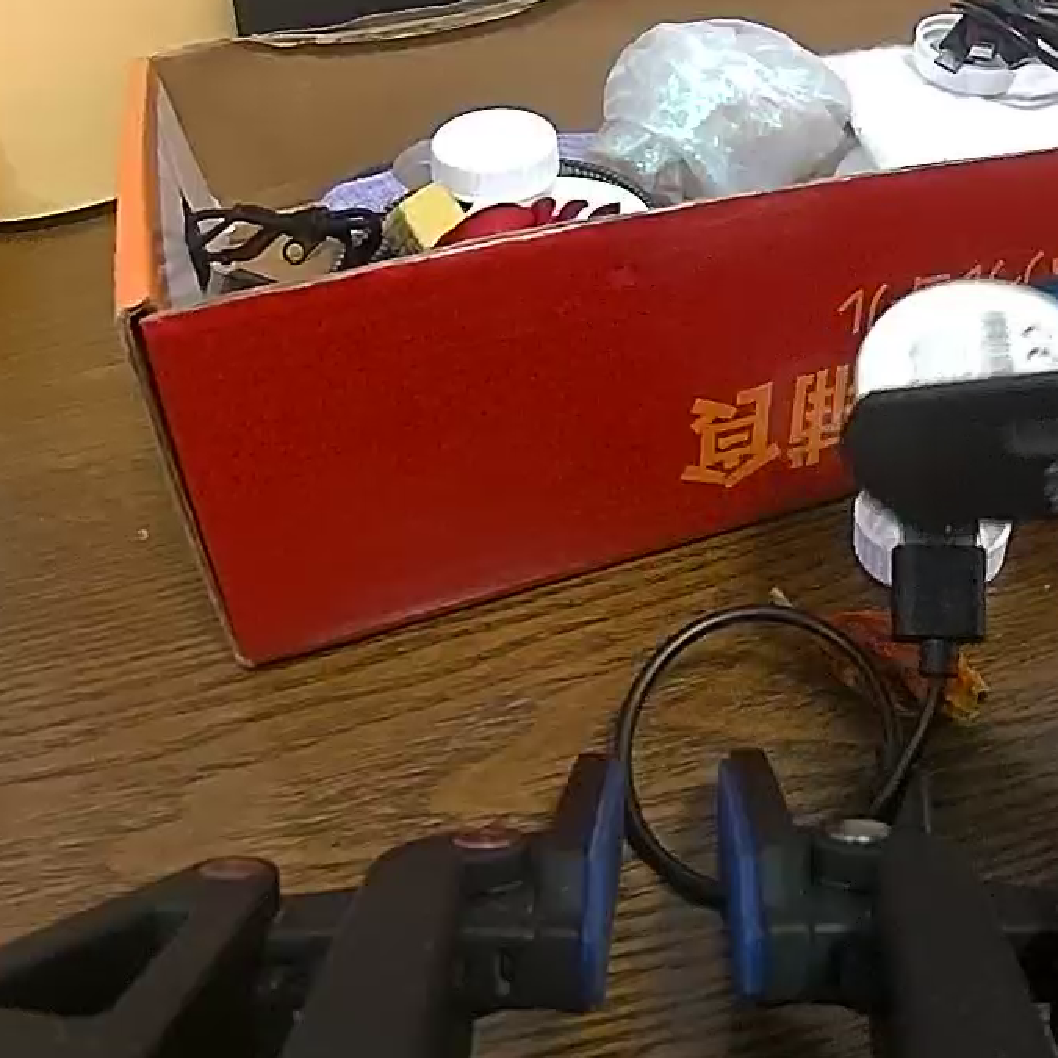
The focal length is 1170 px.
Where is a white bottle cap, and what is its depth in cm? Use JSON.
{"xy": [493, 154], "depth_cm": 25.2}
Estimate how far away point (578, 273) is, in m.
0.18
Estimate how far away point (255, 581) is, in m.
0.19
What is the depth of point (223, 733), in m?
0.19
